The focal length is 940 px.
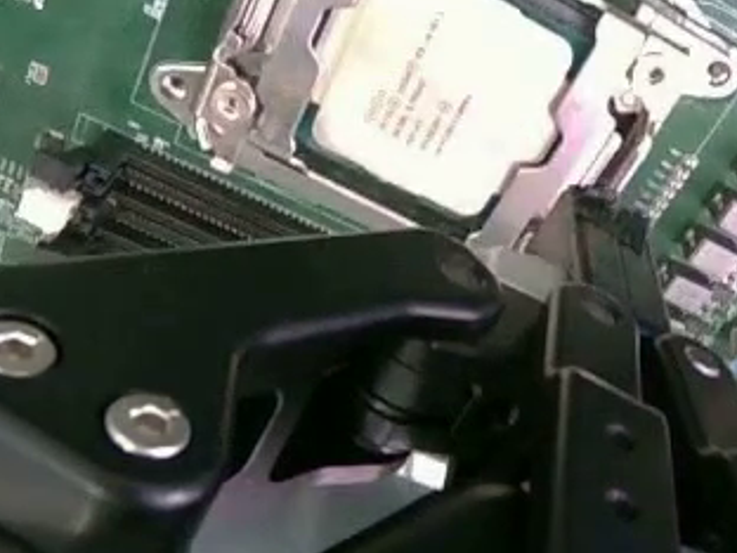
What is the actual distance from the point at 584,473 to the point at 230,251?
44 mm

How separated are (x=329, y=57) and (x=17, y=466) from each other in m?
0.12

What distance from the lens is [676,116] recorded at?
0.18m

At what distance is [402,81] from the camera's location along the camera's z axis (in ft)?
0.59

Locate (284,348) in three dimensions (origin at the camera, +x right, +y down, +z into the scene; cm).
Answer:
(-0.8, 0.7, 9.5)

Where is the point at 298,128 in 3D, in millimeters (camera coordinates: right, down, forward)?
(-13, -29, 192)

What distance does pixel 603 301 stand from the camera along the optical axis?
0.13 m

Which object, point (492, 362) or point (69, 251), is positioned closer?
point (492, 362)

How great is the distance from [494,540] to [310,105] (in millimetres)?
123

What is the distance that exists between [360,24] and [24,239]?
97 mm

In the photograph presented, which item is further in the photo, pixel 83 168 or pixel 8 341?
pixel 83 168

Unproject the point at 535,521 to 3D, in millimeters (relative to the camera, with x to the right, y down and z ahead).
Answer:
(15, 22, 81)

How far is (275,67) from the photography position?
0.18 meters

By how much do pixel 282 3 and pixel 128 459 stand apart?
0.12 m

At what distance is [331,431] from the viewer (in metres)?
0.11

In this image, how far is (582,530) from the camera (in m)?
0.08

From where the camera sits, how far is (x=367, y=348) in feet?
0.36

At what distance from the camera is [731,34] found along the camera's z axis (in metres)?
0.17

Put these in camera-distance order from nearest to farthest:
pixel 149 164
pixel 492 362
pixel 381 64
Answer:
pixel 492 362
pixel 381 64
pixel 149 164

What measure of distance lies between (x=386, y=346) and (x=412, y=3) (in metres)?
0.09

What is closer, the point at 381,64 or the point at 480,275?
the point at 480,275

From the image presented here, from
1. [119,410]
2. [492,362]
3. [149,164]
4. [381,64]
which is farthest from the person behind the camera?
[149,164]

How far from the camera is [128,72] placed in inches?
7.80
